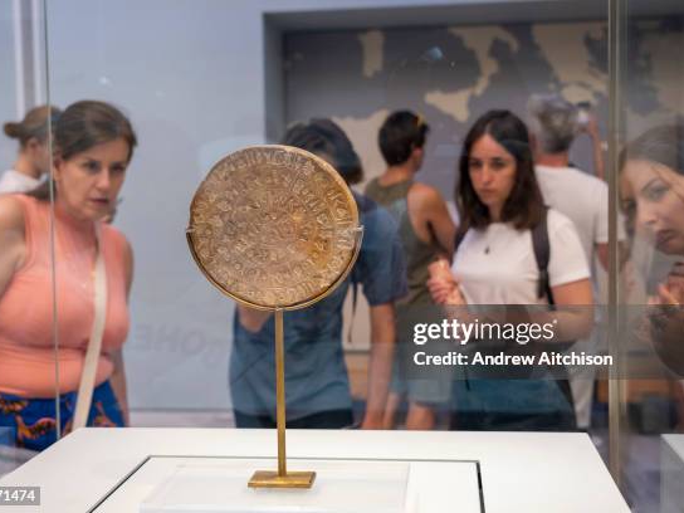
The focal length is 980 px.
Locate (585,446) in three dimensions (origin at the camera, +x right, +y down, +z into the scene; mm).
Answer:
(595, 466, 2397)

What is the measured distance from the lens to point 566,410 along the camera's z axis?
2.85 m

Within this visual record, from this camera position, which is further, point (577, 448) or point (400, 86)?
point (400, 86)

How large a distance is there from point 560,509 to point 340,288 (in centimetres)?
106

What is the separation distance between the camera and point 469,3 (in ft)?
9.28

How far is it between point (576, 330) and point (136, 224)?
1.33 metres

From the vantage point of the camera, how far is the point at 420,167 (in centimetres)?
281

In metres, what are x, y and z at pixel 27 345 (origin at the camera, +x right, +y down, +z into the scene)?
(-0.93, 0.26, 2.87)

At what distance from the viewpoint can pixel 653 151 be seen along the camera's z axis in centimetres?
269

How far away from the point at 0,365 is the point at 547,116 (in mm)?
1733

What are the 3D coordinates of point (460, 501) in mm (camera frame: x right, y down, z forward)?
(244, 503, 2011)

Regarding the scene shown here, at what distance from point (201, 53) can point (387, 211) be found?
0.72 metres

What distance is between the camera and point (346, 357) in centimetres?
289

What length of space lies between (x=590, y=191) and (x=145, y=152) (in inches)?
51.3

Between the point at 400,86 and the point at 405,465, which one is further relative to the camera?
the point at 400,86

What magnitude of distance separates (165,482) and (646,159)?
5.10ft

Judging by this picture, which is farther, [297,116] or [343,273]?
[297,116]

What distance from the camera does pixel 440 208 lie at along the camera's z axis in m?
2.80

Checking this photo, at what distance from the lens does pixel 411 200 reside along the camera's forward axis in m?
2.82

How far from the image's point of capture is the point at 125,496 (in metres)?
2.08

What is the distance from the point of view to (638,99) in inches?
107
